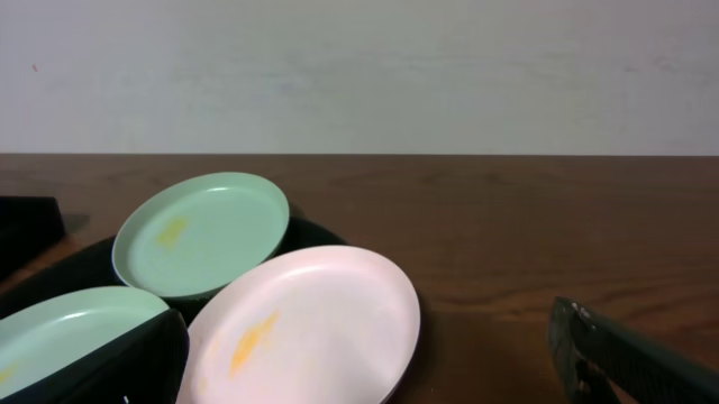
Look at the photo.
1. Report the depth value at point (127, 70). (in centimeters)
Roughly 60.5 cm from the viewpoint.
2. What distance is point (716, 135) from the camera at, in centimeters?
Close to 52.3 cm.
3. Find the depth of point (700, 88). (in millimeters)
Looks like 496 mm.
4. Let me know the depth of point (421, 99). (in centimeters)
Close to 56.1 cm.
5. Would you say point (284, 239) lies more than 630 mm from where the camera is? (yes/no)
No
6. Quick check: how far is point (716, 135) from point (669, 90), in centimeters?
roughly 10.5 cm
